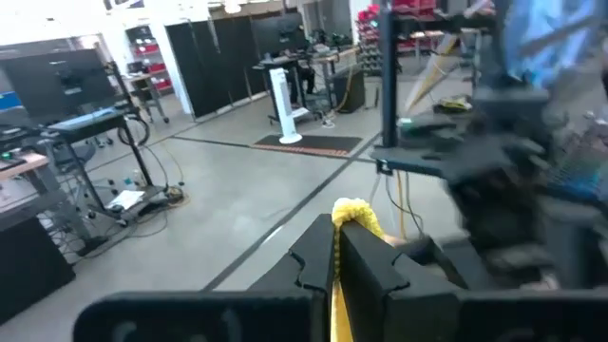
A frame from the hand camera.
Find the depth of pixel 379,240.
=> 0.08m
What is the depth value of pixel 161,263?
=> 2.33m
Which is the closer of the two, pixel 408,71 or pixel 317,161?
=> Pixel 317,161
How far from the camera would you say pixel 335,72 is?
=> 4.79m
